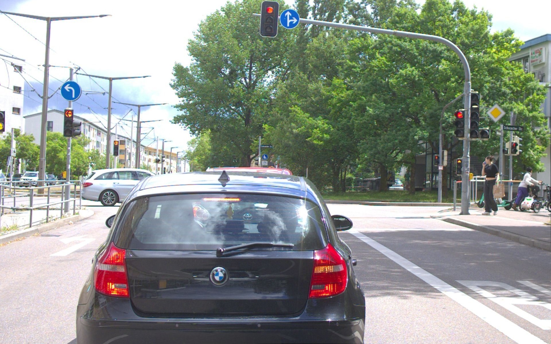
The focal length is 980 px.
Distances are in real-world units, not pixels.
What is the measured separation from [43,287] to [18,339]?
3442 mm

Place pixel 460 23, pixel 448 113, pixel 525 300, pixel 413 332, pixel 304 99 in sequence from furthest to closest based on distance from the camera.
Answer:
pixel 304 99 → pixel 460 23 → pixel 448 113 → pixel 525 300 → pixel 413 332

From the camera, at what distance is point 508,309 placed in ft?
34.1

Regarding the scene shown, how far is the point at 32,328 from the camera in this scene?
8.91 m

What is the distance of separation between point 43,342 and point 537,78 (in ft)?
177

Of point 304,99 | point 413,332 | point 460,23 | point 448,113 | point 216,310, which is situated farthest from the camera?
point 304,99

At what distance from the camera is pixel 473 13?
59.6m

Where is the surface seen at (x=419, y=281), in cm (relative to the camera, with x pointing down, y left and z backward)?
(147, -191, -1285)

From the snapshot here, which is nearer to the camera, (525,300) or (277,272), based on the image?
(277,272)

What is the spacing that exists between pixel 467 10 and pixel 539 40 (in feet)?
25.2

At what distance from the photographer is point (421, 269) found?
47.1 ft

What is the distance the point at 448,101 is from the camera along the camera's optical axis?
195 ft

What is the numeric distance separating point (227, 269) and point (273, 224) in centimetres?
159

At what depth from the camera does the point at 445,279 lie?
13276 millimetres

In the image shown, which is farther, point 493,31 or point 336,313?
point 493,31

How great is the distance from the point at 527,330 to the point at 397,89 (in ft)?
168

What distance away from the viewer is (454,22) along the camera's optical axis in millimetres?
57895

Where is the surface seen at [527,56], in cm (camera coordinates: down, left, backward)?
(-758, -1725, -6698)

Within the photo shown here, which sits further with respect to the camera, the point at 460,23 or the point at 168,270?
the point at 460,23

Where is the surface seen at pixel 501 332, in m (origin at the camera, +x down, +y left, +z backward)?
(1.47, -2.05, -8.84)

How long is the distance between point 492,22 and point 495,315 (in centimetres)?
5173

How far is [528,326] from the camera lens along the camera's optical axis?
30.1ft

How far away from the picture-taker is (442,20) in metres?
58.4
